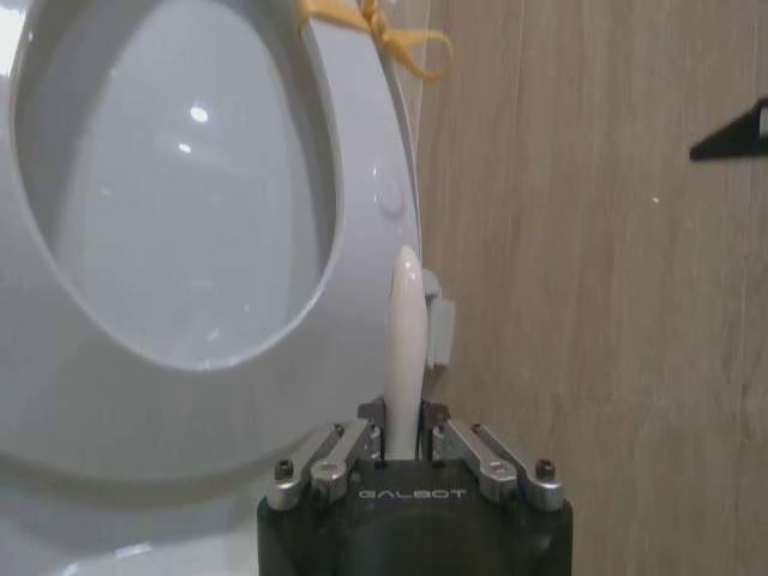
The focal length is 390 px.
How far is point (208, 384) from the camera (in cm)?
25.0
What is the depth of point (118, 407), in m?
0.231
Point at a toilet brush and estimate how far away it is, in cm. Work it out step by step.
Pixel: (403, 349)
Opposite edges: (388, 352), (426, 354)
Apparent size = √((426 − 388)² + (354 − 352)²) = 38 px
Physical size ≈ 1.7 cm
Distance = focal length × physical size ÷ apparent size = 390 × 1.7 ÷ 38 = 17.4 cm
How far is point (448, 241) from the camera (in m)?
0.832
